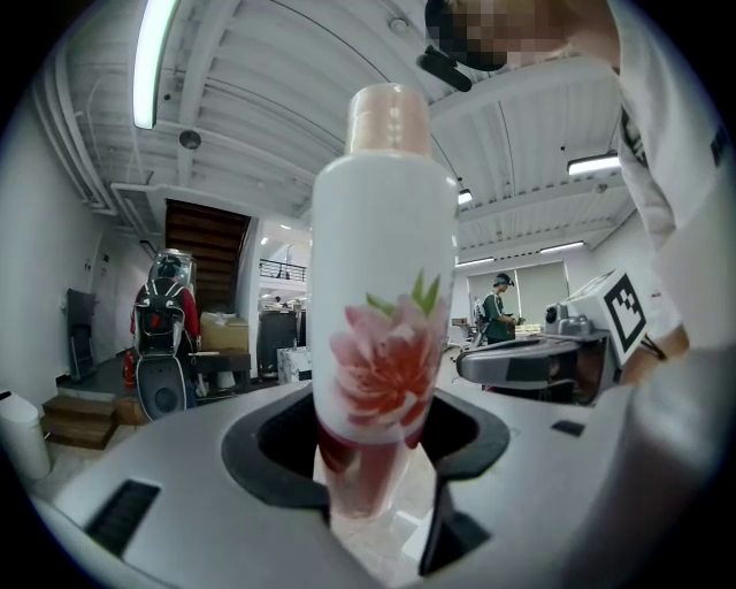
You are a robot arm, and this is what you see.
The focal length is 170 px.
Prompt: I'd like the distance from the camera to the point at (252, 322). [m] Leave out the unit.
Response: 2.13

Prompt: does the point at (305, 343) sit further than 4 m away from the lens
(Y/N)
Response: N.

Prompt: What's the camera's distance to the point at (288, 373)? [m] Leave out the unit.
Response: 1.84

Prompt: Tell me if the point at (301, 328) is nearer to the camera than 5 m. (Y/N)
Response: Y.

